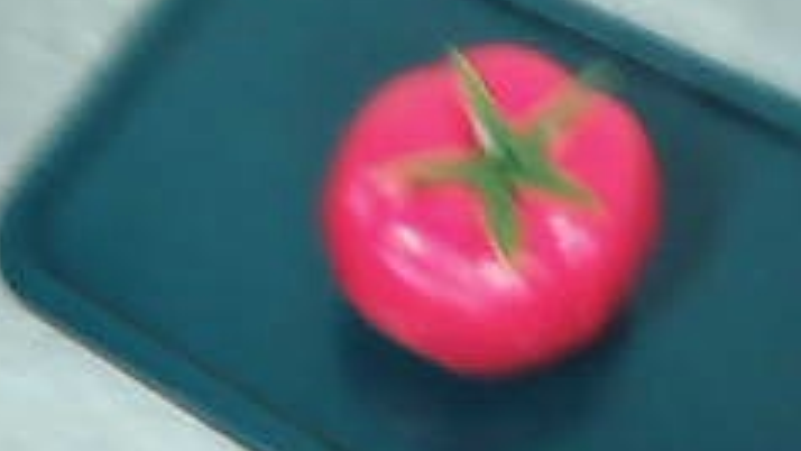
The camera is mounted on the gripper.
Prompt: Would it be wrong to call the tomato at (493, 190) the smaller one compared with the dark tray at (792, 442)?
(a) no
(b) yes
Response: a

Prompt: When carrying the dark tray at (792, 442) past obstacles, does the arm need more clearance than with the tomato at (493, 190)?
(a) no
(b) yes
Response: b

